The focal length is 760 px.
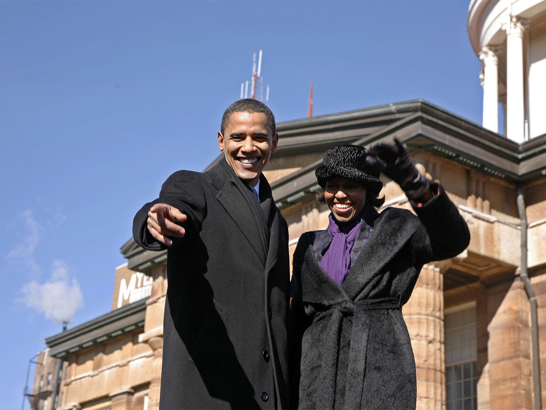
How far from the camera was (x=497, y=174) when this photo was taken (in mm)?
14953

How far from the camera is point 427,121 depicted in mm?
13594

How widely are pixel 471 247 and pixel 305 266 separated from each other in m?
10.7

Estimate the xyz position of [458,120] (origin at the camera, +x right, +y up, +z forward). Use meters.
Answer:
(3.41, 1.55, 14.02)

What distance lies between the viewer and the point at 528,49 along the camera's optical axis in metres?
26.1

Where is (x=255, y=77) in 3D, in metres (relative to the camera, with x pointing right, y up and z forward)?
(-1.07, 7.99, 47.81)

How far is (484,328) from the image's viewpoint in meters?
15.5

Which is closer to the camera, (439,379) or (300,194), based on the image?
(439,379)

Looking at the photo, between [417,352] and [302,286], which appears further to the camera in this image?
[417,352]

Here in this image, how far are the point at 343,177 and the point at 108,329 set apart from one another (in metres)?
23.1

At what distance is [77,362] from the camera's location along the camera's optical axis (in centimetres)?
2809

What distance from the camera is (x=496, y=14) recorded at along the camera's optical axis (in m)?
26.7

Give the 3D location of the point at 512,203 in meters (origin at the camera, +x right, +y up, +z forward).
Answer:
(4.78, 0.03, 15.26)

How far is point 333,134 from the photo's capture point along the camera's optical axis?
53.8ft

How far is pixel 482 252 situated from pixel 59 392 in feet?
69.1

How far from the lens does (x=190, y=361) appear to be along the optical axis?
3434 millimetres

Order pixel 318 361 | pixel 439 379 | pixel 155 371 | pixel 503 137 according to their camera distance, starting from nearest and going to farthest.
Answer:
pixel 318 361 < pixel 439 379 < pixel 503 137 < pixel 155 371

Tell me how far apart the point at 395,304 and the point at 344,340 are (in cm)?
32

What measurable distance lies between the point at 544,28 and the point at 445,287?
13246mm

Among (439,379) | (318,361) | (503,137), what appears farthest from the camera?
(503,137)

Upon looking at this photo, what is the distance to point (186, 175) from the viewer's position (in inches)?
146

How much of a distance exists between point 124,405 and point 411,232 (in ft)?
71.2

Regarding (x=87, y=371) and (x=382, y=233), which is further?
(x=87, y=371)
